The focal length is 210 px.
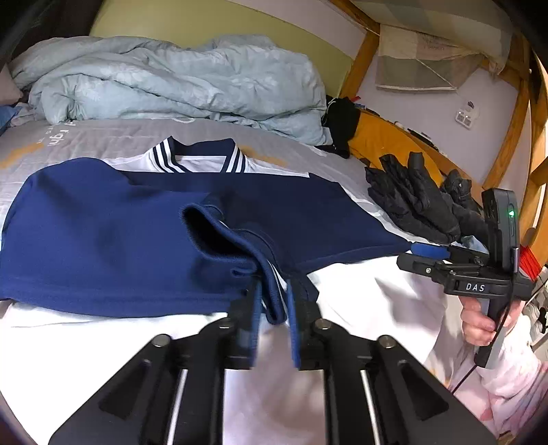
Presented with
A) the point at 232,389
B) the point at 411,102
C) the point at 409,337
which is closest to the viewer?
the point at 232,389

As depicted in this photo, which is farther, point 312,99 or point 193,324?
point 312,99

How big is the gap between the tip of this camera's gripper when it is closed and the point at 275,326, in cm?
3.5

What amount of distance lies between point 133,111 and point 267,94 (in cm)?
40.1

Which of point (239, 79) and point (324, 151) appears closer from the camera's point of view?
point (239, 79)

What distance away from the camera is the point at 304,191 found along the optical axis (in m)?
0.35

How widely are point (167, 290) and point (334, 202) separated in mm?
305

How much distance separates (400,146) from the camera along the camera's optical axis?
0.72m

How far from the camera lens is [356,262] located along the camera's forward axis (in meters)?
0.23

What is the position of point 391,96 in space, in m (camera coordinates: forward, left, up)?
(0.879, -0.673, 0.755)

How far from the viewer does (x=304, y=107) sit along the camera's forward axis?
65.1 centimetres

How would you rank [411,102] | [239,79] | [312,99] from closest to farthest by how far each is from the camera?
[239,79] → [312,99] → [411,102]

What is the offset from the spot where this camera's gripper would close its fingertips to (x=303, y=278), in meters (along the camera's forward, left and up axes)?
(0.054, -0.028, -0.010)

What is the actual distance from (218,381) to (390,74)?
131.2 cm

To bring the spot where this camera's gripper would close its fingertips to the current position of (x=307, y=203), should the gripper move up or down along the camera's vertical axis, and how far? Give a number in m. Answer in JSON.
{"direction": "up", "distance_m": 0.075}

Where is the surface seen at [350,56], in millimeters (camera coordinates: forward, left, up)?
(904, -475, 1055)

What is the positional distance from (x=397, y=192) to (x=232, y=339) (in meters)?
0.42

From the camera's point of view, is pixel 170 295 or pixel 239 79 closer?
pixel 170 295

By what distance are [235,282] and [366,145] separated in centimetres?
91.5

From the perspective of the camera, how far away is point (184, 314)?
124 mm

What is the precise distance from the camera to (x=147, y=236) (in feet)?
0.52

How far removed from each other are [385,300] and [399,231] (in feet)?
0.81

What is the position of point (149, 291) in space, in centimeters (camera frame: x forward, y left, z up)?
(12.4, 8.6, -4.4)

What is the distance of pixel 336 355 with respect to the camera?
59 millimetres

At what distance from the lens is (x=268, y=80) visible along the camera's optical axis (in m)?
0.55

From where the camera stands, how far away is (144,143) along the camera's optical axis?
0.35 meters

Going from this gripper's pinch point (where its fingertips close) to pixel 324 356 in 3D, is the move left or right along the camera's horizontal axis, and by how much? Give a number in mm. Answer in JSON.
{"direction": "right", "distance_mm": 20}
